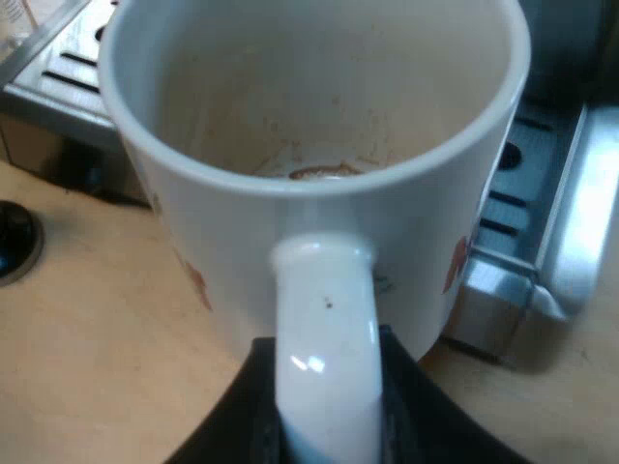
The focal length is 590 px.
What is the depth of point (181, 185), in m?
0.098
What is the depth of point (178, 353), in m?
0.292
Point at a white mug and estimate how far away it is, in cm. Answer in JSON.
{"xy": [244, 103], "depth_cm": 15.9}
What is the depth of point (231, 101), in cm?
15.6
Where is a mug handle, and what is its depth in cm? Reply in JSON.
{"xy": [327, 348], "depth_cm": 8.6}
